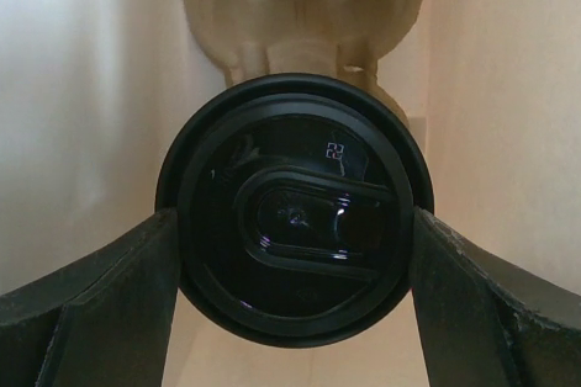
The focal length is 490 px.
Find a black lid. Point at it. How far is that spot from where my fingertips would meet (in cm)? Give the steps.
Where the fingertips would meet: at (295, 218), depth ≈ 14.9 cm
Black lid: at (294, 178), depth ≈ 14.5 cm
Forward = object depth - fingertip depth = 14.5 - 14.9 = -0.4 cm
Right of the fingertips ≈ 0.0 cm
Down from the fingertips ≈ -1.3 cm
Total distance = √(forward² + right² + down²) = √((-0.4)² + 0.0² + (-1.3)²) = 1.4 cm
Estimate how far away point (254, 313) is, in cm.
14.6
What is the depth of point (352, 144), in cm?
14.9
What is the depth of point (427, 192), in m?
0.151
